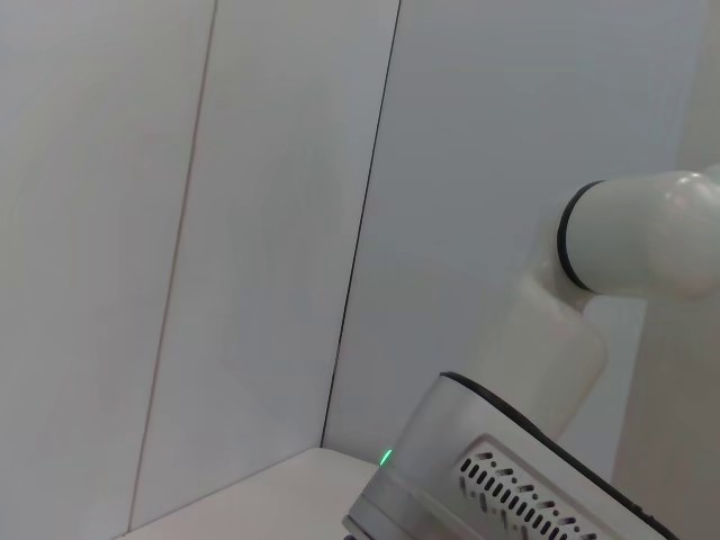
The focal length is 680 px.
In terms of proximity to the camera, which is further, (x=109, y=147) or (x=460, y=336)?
(x=460, y=336)

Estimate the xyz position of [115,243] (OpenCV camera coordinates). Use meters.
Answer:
(-0.186, -0.023, 0.539)

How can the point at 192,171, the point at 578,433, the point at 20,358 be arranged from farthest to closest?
the point at 578,433, the point at 192,171, the point at 20,358

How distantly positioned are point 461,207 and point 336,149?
19.2cm

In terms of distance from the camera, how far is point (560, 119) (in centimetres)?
88.5

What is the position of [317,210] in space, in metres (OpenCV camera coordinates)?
(-0.044, -0.078, 0.856)

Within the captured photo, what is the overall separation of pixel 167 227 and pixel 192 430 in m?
0.216

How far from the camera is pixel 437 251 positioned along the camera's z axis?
944 mm

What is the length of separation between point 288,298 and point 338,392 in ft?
0.739

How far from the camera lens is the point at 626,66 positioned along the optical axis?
33.72 inches

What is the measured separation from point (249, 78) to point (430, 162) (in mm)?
355

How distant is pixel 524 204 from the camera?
2.954ft

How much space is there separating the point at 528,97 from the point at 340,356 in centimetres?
43.8

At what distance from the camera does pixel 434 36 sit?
956mm

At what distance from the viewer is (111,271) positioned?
1.772 ft

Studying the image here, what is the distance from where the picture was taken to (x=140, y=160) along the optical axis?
54.7 cm

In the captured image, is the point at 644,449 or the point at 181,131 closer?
the point at 181,131

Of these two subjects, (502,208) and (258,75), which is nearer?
(258,75)

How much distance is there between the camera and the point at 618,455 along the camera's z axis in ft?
2.815

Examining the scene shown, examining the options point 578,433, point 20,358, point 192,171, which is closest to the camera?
point 20,358

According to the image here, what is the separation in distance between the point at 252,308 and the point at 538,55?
499 mm

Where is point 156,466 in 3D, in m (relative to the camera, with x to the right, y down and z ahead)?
(-0.182, 0.180, 0.641)

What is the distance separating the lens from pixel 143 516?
637 millimetres
